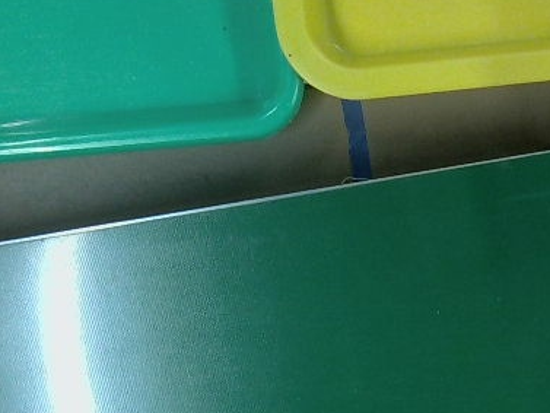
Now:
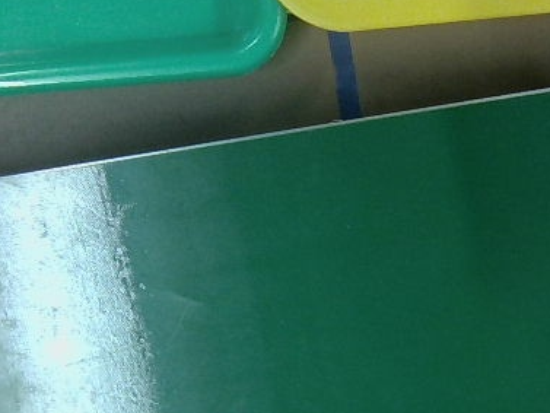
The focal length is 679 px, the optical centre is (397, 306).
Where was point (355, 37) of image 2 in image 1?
[366, 105]
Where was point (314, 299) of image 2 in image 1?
[330, 347]
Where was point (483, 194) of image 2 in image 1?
[487, 249]
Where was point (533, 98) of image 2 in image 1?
[532, 161]
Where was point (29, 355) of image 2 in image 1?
[64, 400]
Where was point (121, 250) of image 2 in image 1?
[152, 302]
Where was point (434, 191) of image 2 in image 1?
[441, 246]
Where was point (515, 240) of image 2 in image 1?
[518, 290]
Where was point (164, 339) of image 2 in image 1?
[189, 384]
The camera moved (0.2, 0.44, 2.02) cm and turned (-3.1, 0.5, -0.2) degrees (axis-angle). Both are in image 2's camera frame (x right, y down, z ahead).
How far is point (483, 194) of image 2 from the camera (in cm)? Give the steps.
In image 1: (487, 249)
Lens distortion: small
Without the rotation = (487, 249) rotated by (3.1, -0.5, 0.2) degrees = (482, 212)
Parallax in y = 212 - 194 = 18 px
Pixels from centre = 212 - 306 = -94 px
Depth = (focal length × move down - pixels from centre × move ahead) / parallax = (679 × 0.44 - (-94) × 2.02) / 18 = (298.76 - (-189.88)) / 18 = 488.64 / 18 = 27.1 cm
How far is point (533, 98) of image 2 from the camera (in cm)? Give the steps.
In image 1: (532, 161)
Lens distortion: small
Without the rotation = (532, 161) rotated by (3.1, -0.5, 0.2) degrees = (528, 123)
Parallax in y = 123 - 98 = 25 px
Pixels from centre = 123 - 306 = -183 px
Depth = (focal length × move down - pixels from centre × move ahead) / parallax = (679 × 0.44 - (-183) × 2.02) / 25 = (298.76 - (-369.66)) / 25 = 668.42 / 25 = 26.7 cm
